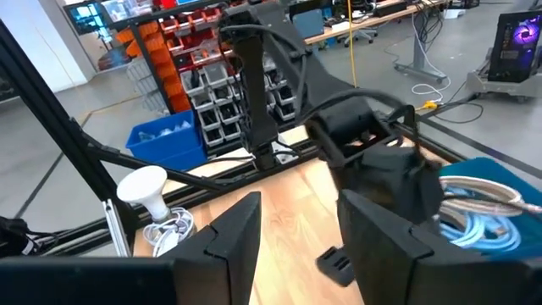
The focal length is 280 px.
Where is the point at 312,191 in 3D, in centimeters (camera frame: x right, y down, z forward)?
(9.3, 8.6, 63.7)

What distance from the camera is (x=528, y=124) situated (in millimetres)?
1826

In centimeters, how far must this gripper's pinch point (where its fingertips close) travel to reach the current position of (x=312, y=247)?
43.5

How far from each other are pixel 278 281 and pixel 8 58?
57.1 centimetres

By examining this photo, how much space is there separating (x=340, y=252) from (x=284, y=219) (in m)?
0.237

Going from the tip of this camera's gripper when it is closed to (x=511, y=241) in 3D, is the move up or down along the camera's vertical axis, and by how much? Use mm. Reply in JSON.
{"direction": "down", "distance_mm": 103}

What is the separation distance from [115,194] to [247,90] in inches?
14.74

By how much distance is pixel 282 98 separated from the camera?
7.780 ft

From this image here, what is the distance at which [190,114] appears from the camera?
246.5cm

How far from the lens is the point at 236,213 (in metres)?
0.081

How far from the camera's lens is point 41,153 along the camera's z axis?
3.485m

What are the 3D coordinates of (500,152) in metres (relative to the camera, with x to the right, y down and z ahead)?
(1.412, -0.007, 1.684)

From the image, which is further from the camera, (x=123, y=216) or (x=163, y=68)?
(x=163, y=68)

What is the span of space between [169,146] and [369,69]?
94.86 inches

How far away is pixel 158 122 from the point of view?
2.468 metres

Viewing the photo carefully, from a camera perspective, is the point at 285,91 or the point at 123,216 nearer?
the point at 123,216

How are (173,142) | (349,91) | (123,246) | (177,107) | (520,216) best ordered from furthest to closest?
(177,107)
(173,142)
(123,246)
(520,216)
(349,91)

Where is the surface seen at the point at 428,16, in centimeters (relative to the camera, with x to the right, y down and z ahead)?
(127.2, -112.6, 222.1)

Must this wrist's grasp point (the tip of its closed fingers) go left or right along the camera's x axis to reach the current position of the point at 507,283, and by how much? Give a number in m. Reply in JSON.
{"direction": "right", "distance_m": 0.022}

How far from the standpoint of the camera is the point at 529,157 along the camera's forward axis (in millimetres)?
1602

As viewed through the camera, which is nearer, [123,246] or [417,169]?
[417,169]

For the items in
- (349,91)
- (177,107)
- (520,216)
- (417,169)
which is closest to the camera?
(417,169)

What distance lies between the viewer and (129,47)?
7.914 feet

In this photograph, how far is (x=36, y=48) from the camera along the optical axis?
4.303 meters

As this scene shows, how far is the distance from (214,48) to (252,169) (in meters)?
1.728

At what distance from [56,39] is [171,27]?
3.650 meters

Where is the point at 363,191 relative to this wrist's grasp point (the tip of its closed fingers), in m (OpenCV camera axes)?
(0.089, 0.022, 0.190)
